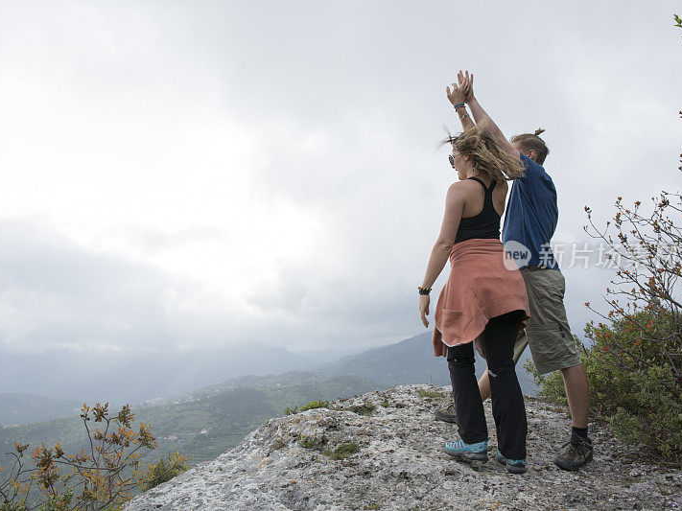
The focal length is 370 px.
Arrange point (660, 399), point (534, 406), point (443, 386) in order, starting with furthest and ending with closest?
point (443, 386) > point (534, 406) > point (660, 399)

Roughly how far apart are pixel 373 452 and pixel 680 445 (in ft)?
10.3

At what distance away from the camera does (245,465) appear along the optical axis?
4267mm

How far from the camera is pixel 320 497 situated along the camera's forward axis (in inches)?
127

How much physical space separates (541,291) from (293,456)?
3279 millimetres

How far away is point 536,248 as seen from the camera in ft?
13.8

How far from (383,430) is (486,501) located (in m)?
1.99

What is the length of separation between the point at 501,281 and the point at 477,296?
10.9 inches

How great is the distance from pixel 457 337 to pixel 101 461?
5.16 m

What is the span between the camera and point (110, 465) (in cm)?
478

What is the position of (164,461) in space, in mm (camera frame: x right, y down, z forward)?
(-2188, 2559, 4572)

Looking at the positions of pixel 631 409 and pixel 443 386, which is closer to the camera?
pixel 631 409

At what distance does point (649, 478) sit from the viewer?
3.73m

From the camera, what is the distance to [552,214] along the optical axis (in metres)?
4.35

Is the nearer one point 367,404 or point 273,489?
point 273,489

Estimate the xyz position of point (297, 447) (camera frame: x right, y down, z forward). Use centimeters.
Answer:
(-51, 228, 442)

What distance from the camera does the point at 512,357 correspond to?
397 centimetres

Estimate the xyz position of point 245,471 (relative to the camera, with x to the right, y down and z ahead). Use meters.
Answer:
(-1.05, 2.37, 4.06)

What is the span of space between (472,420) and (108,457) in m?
4.66

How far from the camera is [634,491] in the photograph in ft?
11.4

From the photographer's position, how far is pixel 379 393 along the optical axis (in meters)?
7.24

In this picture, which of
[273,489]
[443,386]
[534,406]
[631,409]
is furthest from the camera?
[443,386]

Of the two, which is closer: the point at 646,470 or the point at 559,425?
the point at 646,470
